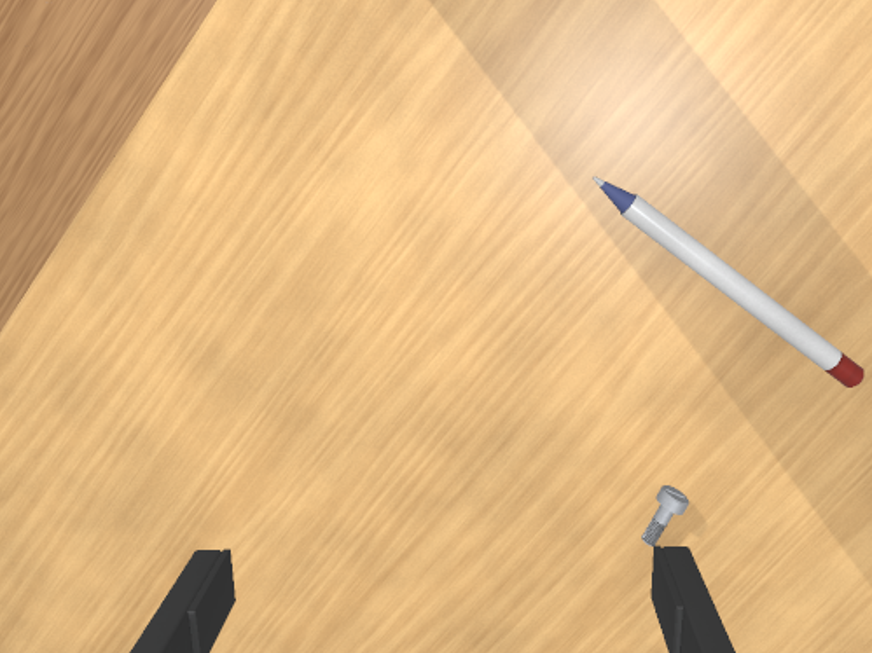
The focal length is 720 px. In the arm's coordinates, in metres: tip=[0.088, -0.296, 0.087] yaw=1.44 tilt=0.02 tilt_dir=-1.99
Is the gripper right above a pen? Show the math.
Pen: at (733, 285)
Spot straight below the gripper: (469, 365)
Offset right in the image: about 0.091 m
Offset up in the image: about 0.033 m
Image right, in the arm's axes = (cos(yaw), sin(yaw)) = (cos(1.44), sin(1.44)) = (0.130, 0.991)
Image up, in the arm's axes = (-sin(yaw), cos(yaw)) = (-0.991, 0.130)
Move = offset right * image right + offset up * image up = 0.091 * (0.130, 0.991) + 0.033 * (-0.991, 0.130) = (-0.021, 0.094) m
New position = tip + move = (0.088, -0.296) + (-0.021, 0.094) = (0.067, -0.202) m
Length of the move = sqrt((-0.021)^2 + 0.094^2) = 0.096 m
Lined up (within 0.02 m)? 0.096 >= 0.02, so no
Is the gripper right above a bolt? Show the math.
Bolt: at (664, 512)
Spot straight below the gripper: (469, 365)
Offset right in the image: about 0.073 m
Offset up in the image: about -0.055 m
Image right, in the arm's axes = (cos(yaw), sin(yaw)) = (cos(1.44), sin(1.44)) = (0.130, 0.991)
Image up, in the arm's axes = (-sin(yaw), cos(yaw)) = (-0.991, 0.130)
Move = offset right * image right + offset up * image up = 0.073 * (0.130, 0.991) + (-0.055) * (-0.991, 0.130) = (0.064, 0.065) m
New position = tip + move = (0.088, -0.296) + (0.064, 0.065) = (0.152, -0.231) m
Length of the move = sqrt(0.064^2 + 0.065^2) = 0.091 m
Lined up (within 0.02 m)? 0.091 >= 0.02, so no
